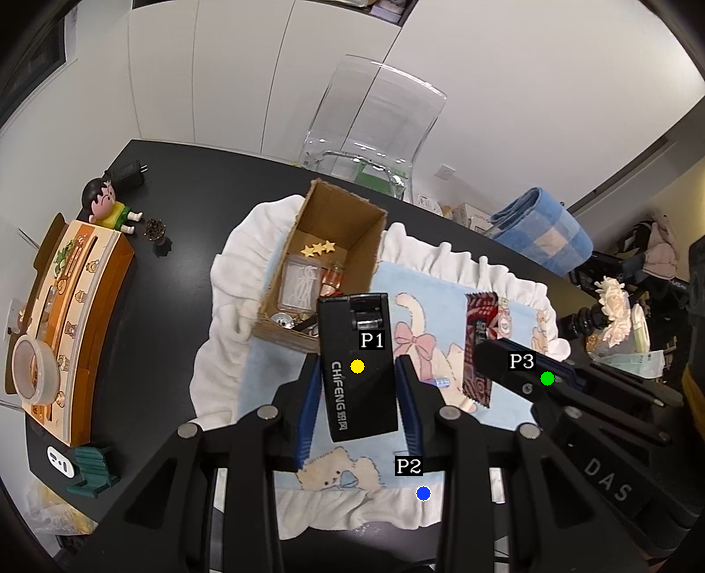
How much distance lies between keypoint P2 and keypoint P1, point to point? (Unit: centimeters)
roughly 41.1 centimetres

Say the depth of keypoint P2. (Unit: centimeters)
roughly 35.8 centimetres

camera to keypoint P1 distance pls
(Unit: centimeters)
roughly 11.3 centimetres

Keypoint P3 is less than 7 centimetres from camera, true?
no

